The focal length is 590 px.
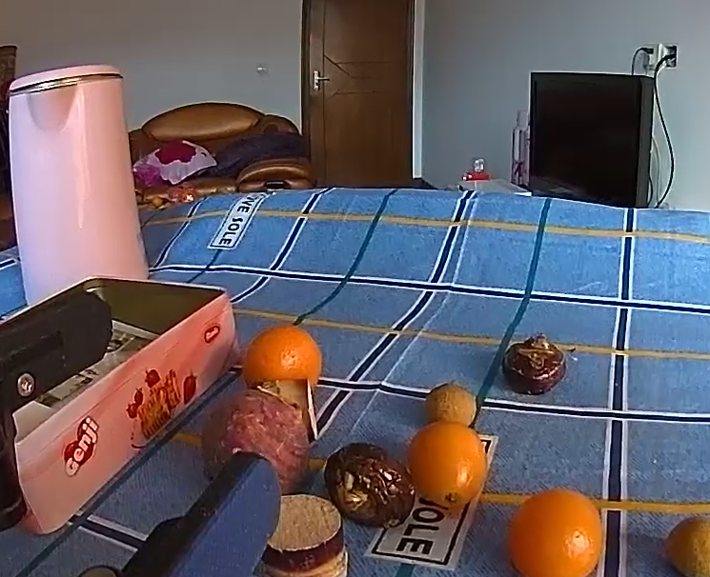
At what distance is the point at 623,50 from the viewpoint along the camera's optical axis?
178.9 centimetres

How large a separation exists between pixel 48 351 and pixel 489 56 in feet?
10.84

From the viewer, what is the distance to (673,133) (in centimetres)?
159.0

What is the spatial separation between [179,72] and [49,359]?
4459 millimetres

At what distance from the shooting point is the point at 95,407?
27.0cm

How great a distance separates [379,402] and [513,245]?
229 mm

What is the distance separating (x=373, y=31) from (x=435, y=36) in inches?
21.19

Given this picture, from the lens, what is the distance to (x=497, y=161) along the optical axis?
306.7 cm

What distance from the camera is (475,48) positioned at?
3.25 metres

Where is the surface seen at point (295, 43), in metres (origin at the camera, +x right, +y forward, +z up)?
(-0.533, 4.196, 1.837)

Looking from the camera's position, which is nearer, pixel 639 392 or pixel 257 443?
pixel 257 443

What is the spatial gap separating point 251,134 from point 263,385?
3776 mm

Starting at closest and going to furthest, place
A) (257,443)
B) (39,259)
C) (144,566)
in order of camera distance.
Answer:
(144,566), (257,443), (39,259)

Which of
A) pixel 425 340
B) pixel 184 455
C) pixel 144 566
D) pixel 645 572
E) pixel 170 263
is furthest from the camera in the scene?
pixel 170 263

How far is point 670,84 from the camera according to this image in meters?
1.56

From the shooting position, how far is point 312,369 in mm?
325

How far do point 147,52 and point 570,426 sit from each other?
447.3cm

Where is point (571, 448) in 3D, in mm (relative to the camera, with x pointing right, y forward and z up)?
(104, 267, -80)

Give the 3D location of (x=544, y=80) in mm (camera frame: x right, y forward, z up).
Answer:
(695, 2062, 808)

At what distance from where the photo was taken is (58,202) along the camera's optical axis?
488 mm

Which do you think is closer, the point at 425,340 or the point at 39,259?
the point at 425,340

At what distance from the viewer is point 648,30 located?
5.369 ft

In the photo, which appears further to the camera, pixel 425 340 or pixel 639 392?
pixel 425 340
